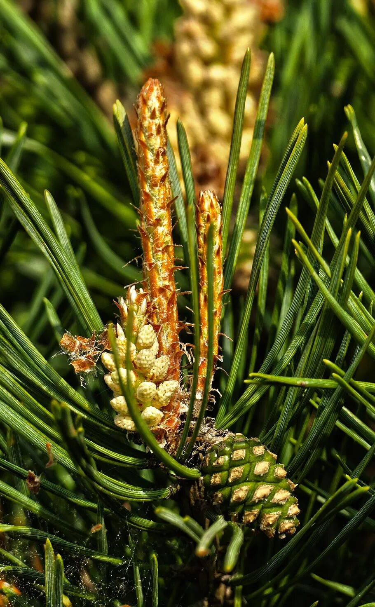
**From where this photo was taken, how far away is the green pine cone at (x=250, y=486) (millimetres)?**
214 millimeters

**From where this photo was taken, how far away is the pollen cone cluster at (x=141, y=370) (millimetres)?**
214 millimeters

**From where this photo was taken, how far away is pixel (x=288, y=413) (millimetres)?**
221 millimeters

**From where this photo was taken, how far away is the orange pine shoot at (x=157, y=219) (millimetres)?**
216 millimeters

